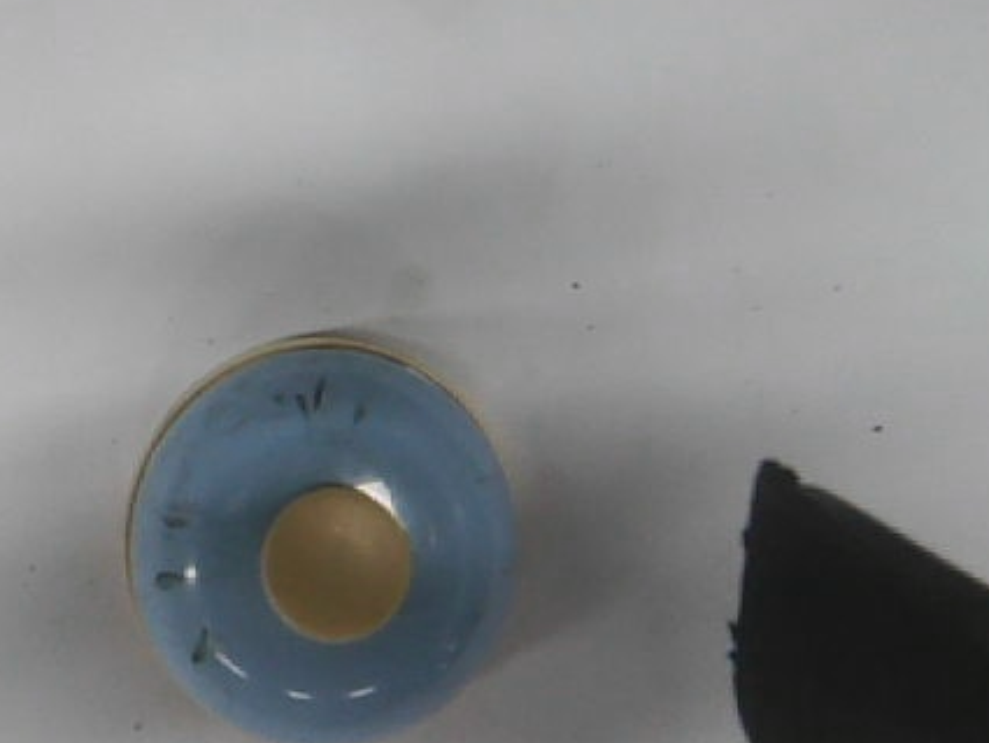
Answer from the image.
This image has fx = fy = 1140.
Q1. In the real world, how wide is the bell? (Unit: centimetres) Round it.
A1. About 6 centimetres.

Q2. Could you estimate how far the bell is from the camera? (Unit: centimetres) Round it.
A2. About 16 centimetres.

